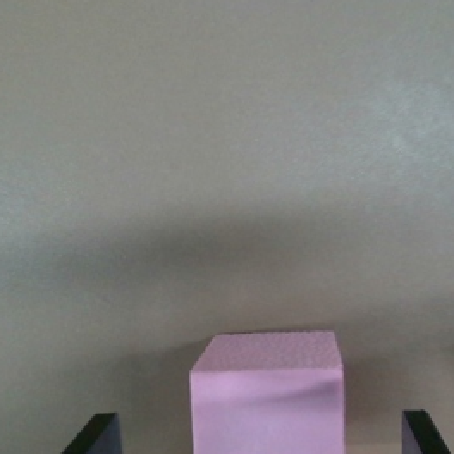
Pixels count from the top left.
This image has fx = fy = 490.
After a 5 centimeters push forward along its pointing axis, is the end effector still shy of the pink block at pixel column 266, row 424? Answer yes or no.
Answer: No.
